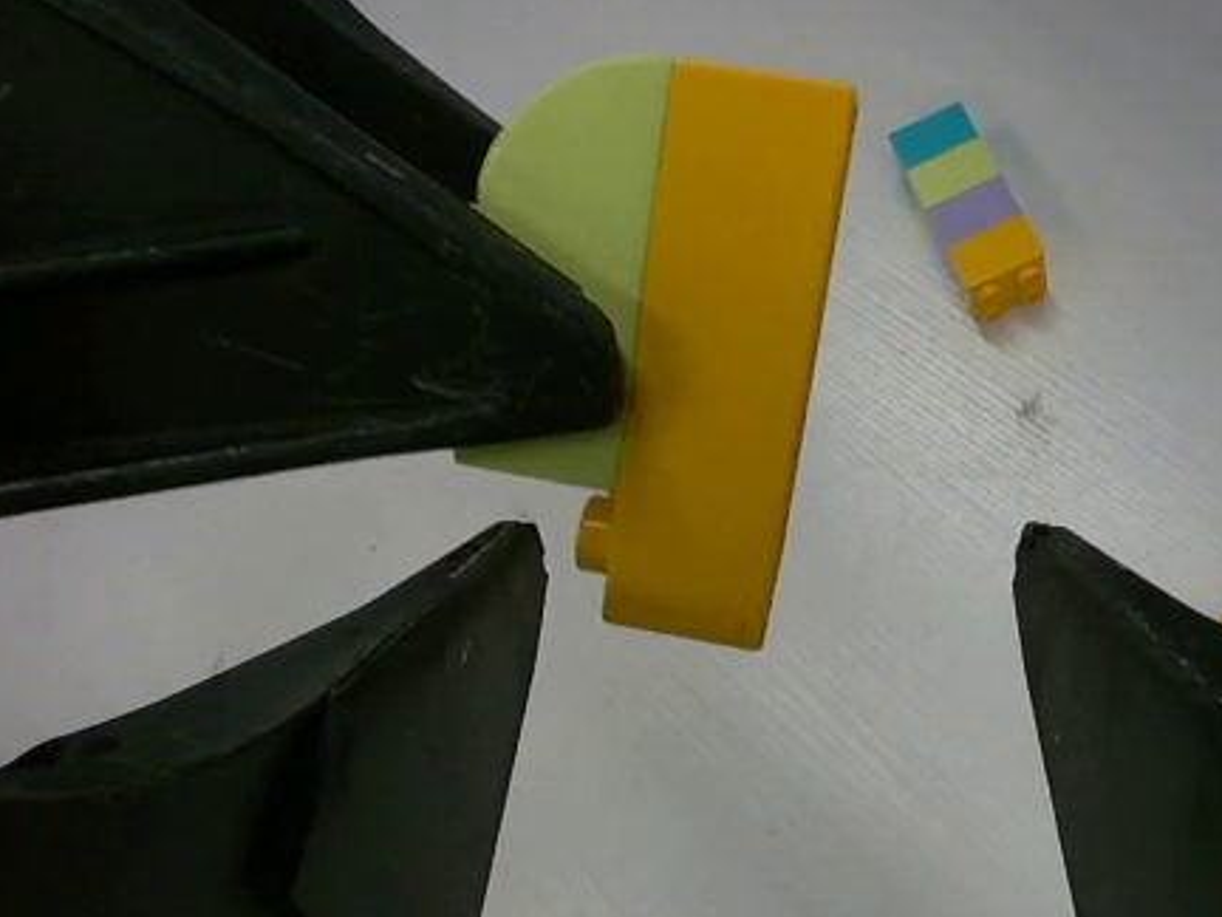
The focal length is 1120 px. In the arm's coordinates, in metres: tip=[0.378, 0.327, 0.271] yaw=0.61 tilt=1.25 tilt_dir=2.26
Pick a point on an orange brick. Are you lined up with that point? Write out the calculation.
Orange brick: at (722, 355)
Spot straight below the gripper: (774, 547)
Gap right in the picture ≈ 0.005 m (measured parallel to the ground, though from here the point appears left of the landing spot)
Gap up in the picture ≈ 0.010 m
Picture right, in the arm's axes = (cos(yaw), sin(yaw)) = (cos(0.61), sin(0.61)) = (0.820, 0.573)
Picture up, in the arm's axes = (-sin(yaw), cos(yaw)) = (-0.573, 0.820)
Move = gap right × picture right + gap up × picture up = 0.005 × (0.820, 0.573) + 0.010 × (-0.573, 0.820) = (-0.002, 0.011) m
New position = tip + move = (0.378, 0.327) + (-0.002, 0.011) = (0.376, 0.338) m
Length of the move = √((-0.002)² + 0.011²) = 0.011 m
Lined up (within 0.02 m)? 0.011 < 0.02, so yes
